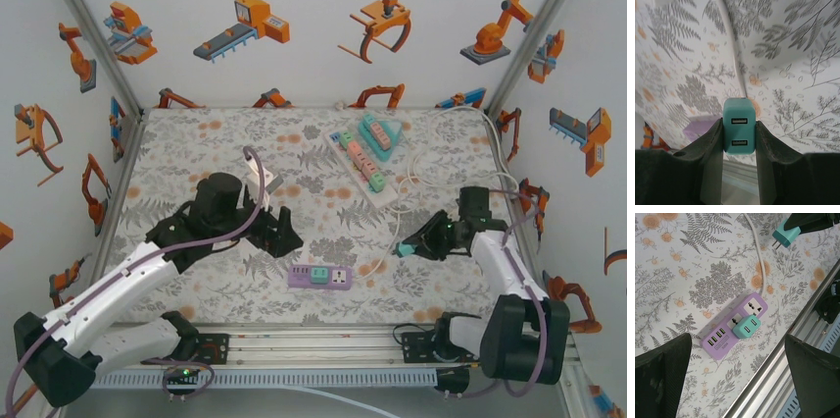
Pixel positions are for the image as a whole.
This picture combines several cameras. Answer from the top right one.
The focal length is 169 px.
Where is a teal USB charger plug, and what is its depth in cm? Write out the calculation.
Location: (738, 127)
Opposite edges: (738, 97), (740, 154)
Span in pixels = sqrt((740 - 738)**2 + (154 - 97)**2) = 57 px
True span ~ 4.8 cm
Distance from the camera = focal length * true span / span in pixels = 169 * 4.8 / 57 = 14.2 cm
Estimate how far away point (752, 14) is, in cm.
14.9
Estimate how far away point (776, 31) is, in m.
0.15
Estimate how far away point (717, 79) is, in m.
0.24
